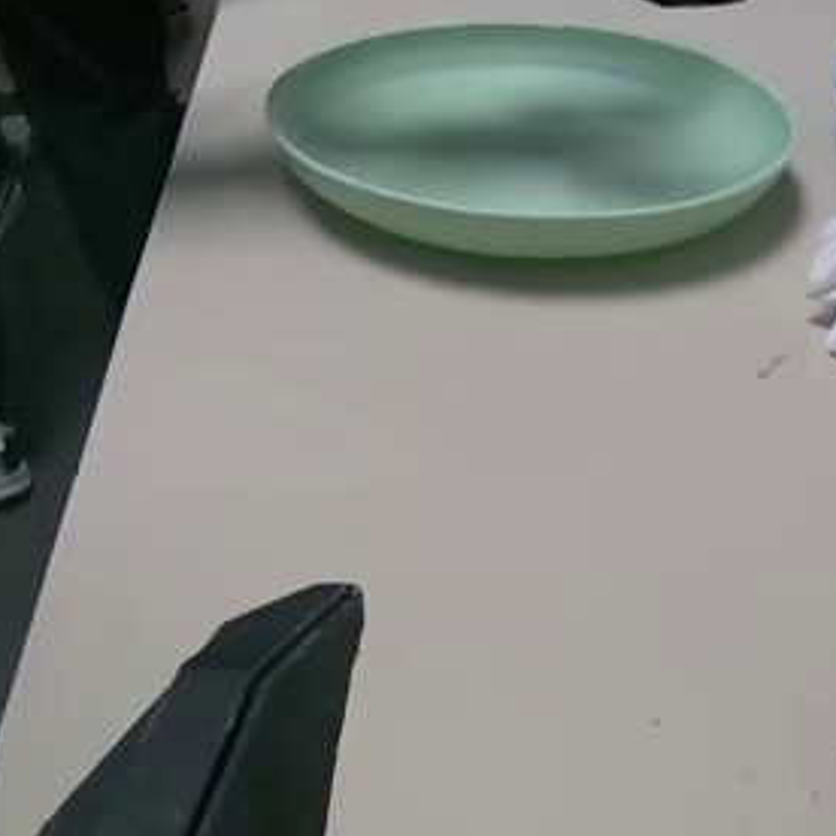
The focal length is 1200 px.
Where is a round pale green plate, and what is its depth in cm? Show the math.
Position in the image: (474, 137)
Edges: (280, 140), (792, 140)
Size in the image = 792 − 280 = 512 px
Real size ≈ 18.3 cm
Depth = focal length × real size ÷ size in the image = 1200 × 18.3 ÷ 512 = 42.9 cm
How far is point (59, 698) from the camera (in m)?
0.22
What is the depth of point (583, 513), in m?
0.28
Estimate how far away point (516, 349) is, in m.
0.33
